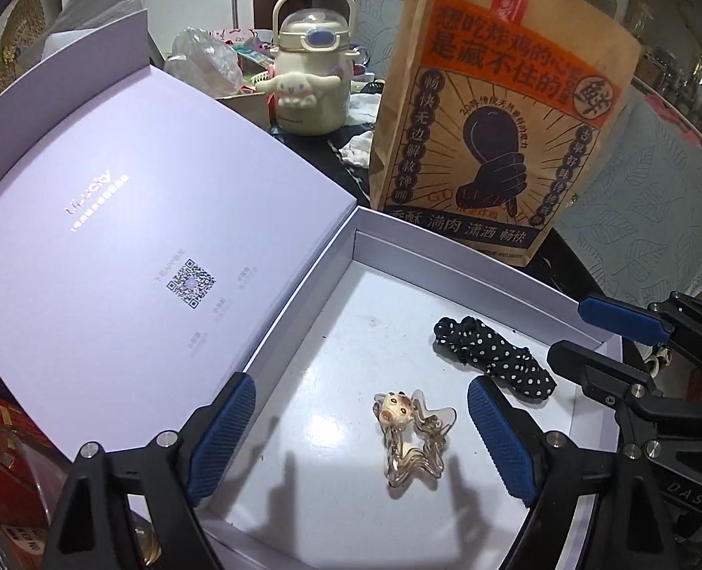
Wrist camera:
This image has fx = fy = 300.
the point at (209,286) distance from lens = 14 centimeters.
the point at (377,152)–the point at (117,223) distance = 18 centimeters.
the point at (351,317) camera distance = 21 centimeters.
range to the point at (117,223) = 12 centimeters.
